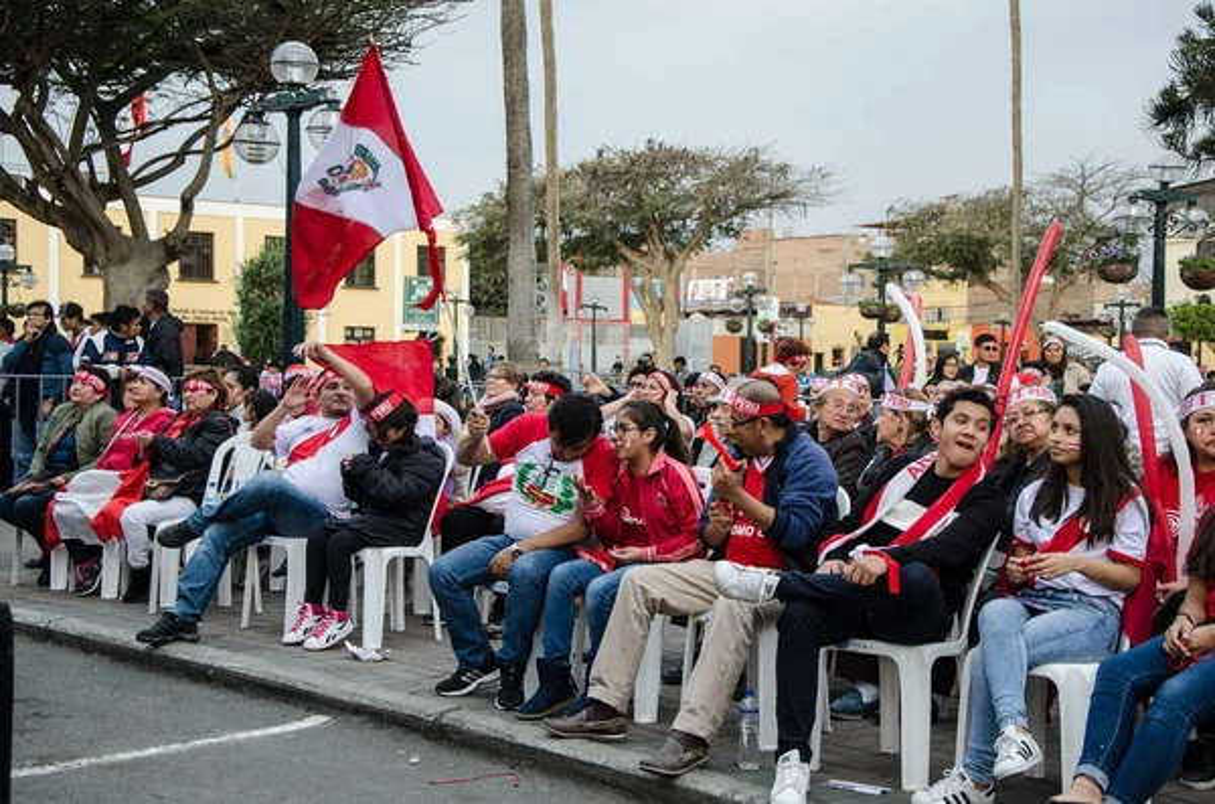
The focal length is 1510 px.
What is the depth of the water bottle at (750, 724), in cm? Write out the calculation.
Opposite edges: (748, 687), (748, 770)
Real size: about 32.4 cm
Apparent size = 770 - 687 = 83 px
Depth = focal length * real size / apparent size = 1510 * 32.4 / 83 = 589.4 cm
